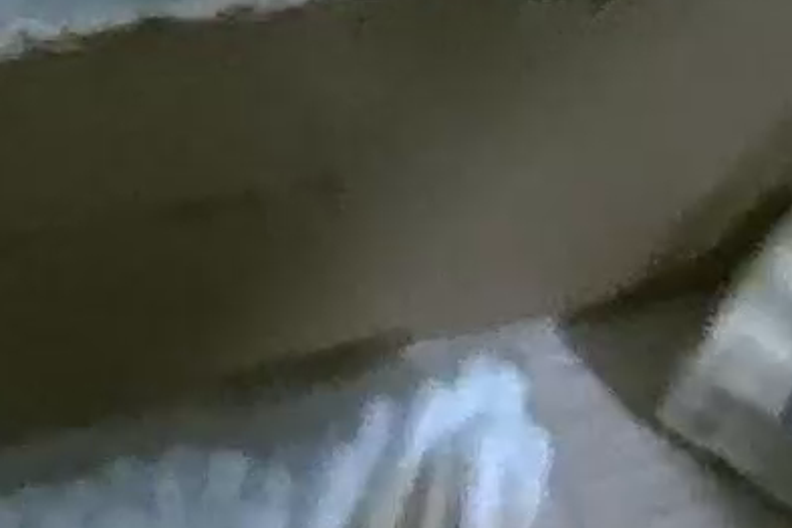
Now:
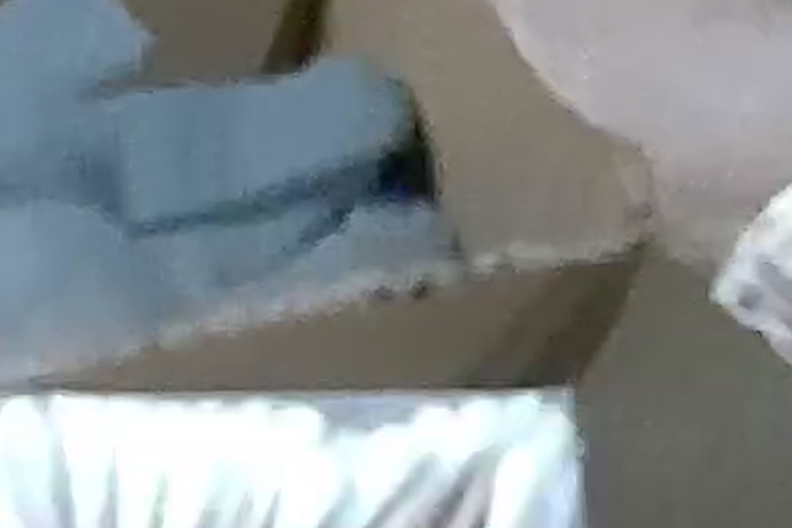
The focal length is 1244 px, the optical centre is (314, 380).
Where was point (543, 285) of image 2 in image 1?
out of view
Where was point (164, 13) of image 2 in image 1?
out of view
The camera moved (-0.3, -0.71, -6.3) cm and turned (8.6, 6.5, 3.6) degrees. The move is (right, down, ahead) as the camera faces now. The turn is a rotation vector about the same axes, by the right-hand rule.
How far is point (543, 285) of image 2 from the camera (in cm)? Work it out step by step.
Same point in image 1: out of view, so can't triangulate
Depth ≈ 18.3 cm
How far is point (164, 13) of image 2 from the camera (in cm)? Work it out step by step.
Same point in image 1: out of view, so can't triangulate
Depth ≈ 26.0 cm
